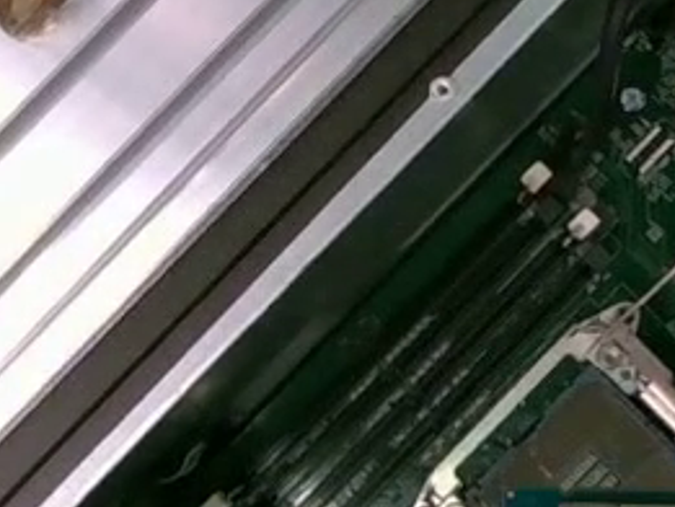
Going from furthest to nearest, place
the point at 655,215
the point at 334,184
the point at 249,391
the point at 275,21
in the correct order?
1. the point at 275,21
2. the point at 249,391
3. the point at 655,215
4. the point at 334,184

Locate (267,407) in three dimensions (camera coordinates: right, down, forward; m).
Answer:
(-0.021, 0.049, 0.351)

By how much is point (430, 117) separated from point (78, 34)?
0.773 ft

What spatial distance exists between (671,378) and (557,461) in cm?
4.4

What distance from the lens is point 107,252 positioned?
0.384 metres

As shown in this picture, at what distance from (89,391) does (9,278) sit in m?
0.203

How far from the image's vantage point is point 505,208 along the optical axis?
32.9cm

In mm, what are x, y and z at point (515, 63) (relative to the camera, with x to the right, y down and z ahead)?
(34, -36, 191)

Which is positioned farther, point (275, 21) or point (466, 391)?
point (275, 21)

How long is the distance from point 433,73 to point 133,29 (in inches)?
8.75

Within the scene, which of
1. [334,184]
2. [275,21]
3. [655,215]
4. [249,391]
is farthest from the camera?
[275,21]

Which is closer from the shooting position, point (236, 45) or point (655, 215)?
point (655, 215)

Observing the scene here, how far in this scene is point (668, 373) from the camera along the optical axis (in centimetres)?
30.9

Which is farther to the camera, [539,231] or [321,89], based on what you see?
[321,89]

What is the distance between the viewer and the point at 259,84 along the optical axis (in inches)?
14.69

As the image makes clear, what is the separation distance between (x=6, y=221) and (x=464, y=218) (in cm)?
16.9

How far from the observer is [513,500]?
0.158 m

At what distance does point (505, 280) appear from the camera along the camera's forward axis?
330 millimetres

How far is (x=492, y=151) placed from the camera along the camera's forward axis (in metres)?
0.324

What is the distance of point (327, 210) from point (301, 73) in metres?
0.186

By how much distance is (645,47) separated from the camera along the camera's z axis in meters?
0.319

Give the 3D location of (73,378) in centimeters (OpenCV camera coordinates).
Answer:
(-4.8, 2.2, 20.4)

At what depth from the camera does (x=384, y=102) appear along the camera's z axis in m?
0.189
